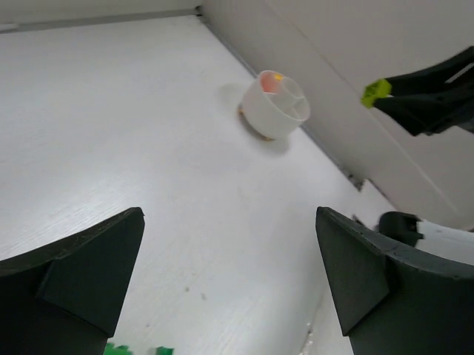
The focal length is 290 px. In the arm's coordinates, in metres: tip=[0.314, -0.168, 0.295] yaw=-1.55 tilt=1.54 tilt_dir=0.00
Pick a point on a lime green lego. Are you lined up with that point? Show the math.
Lime green lego: at (379, 89)
Going straight down, the gripper lands at: (110, 318)
Gap right in the image ≈ 0.239 m
Gap up in the image ≈ 0.273 m
Image right, in the arm's axes = (cos(yaw), sin(yaw)) = (cos(-1.55), sin(-1.55)) = (0.021, -1.000)
Image up, in the arm's axes = (-sin(yaw), cos(yaw)) = (1.000, 0.021)
Move = gap right × image right + gap up × image up = 0.239 × (0.021, -1.000) + 0.273 × (1.000, 0.021) = (0.278, -0.233) m
Target = tip + move = (0.314, -0.168) + (0.278, -0.233) = (0.592, -0.401) m
Distance to move = √(0.278² + (-0.233)²) = 0.363 m
Lined up (within 0.02 m)? 0.363 ≥ 0.02, so no
